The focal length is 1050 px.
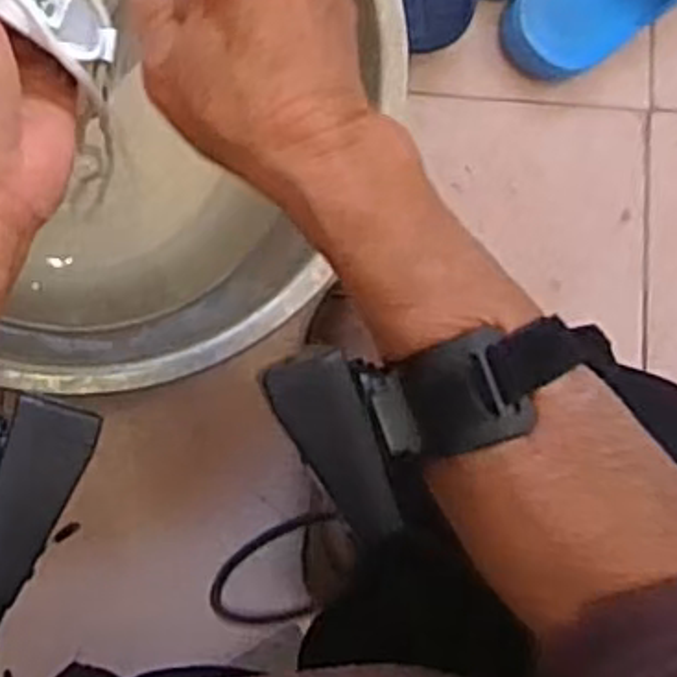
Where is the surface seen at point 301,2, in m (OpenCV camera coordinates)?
(-0.013, -0.110, 0.346)

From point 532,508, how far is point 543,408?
1.24 inches

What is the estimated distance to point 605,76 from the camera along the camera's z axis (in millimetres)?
858

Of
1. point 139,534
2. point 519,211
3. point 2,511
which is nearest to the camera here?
point 2,511

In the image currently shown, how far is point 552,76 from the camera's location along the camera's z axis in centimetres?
83.0

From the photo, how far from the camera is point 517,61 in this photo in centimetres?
83.6

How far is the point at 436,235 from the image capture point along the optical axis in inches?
13.78

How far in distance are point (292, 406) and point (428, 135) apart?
1.608ft

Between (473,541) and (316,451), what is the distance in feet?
0.199

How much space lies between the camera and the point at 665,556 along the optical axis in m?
0.332

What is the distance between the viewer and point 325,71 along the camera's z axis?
0.353 metres

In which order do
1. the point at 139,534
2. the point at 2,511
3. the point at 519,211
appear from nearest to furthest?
the point at 2,511
the point at 139,534
the point at 519,211

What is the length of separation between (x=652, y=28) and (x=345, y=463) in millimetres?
625

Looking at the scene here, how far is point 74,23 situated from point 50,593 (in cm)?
47.1

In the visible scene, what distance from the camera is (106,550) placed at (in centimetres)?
73.1

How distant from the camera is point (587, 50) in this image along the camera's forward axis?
82.6 cm

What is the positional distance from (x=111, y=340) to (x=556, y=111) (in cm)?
41.1

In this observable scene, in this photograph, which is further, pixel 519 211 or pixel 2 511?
pixel 519 211

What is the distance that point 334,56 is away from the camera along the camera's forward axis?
1.175ft

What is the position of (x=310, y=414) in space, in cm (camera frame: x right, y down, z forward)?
(-1.0, 2.6, 36.4)

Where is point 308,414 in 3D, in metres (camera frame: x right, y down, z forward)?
(-0.011, 0.026, 0.364)

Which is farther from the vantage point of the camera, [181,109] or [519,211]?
[519,211]
